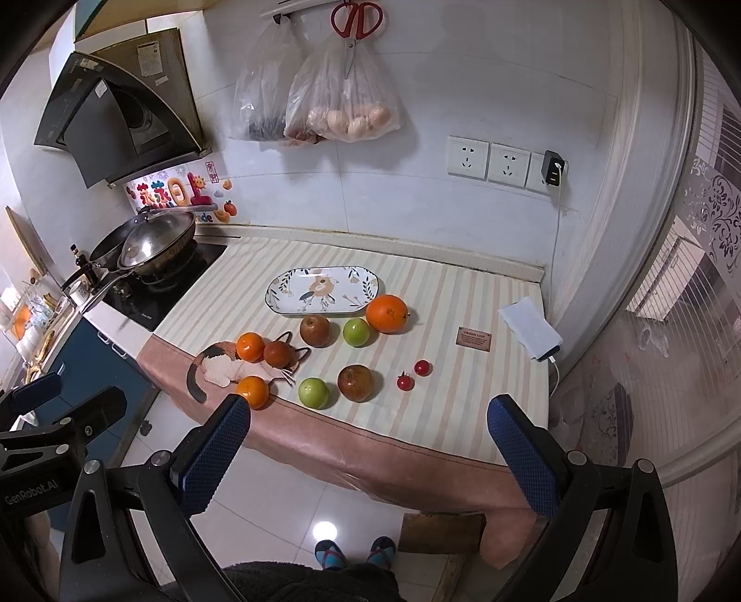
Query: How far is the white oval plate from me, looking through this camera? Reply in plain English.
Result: It's about 0.693m away.
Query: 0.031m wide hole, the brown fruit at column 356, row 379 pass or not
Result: No
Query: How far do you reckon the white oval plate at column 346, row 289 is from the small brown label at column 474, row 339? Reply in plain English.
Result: Looks like 0.323m.
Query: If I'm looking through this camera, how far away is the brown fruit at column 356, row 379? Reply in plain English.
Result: Somewhere near 0.480m.
